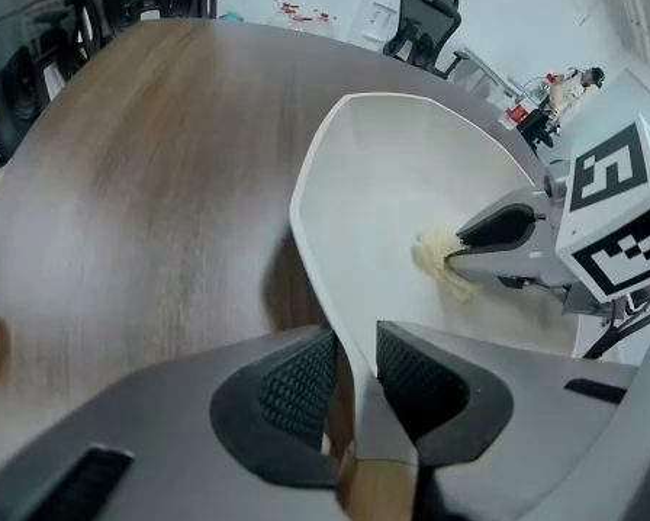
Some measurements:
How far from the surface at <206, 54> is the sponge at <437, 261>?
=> 46.6 centimeters
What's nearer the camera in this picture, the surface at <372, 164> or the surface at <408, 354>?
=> the surface at <408, 354>
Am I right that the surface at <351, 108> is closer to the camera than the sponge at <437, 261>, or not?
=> yes
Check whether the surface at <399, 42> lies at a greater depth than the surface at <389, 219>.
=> yes
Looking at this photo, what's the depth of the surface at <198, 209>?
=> 18.3 centimeters
